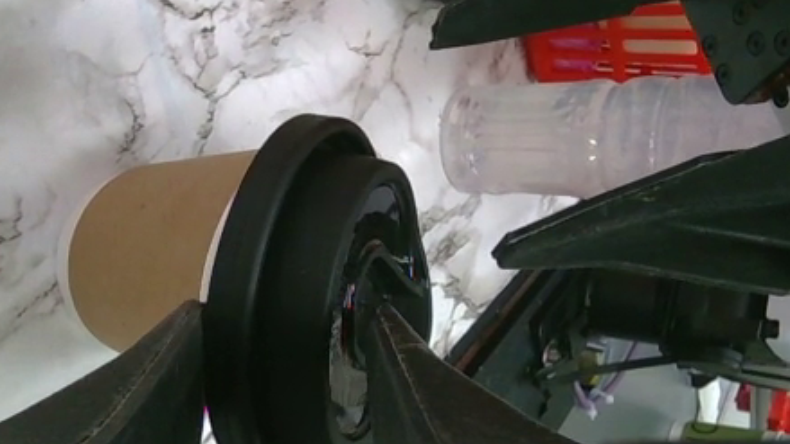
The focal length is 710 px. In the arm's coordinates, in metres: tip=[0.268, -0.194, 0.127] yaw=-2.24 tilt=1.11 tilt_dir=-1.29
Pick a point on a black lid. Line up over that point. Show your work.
Black lid: pixel (321, 245)
Where the gripper would land: (286, 316)
Gap right in the picture ≈ -0.001 m
Gap up in the picture ≈ 0.016 m
Picture right, in the arm's axes = (cos(yaw), sin(yaw)) = (cos(-2.24), sin(-2.24)) = (-0.620, -0.784)
Picture up, in the arm's axes = (-sin(yaw), cos(yaw)) = (0.784, -0.620)
Move = gap right · picture right + gap up · picture up = -0.001 · (-0.620, -0.784) + 0.016 · (0.784, -0.620) = (0.013, -0.009) m
Goal = tip + move = (0.268, -0.194) + (0.013, -0.009) = (0.281, -0.203) m
Length of the move = √(0.013² + (-0.009)²) = 0.016 m
Already lined up (within 0.02 m)? 0.016 < 0.02, so yes
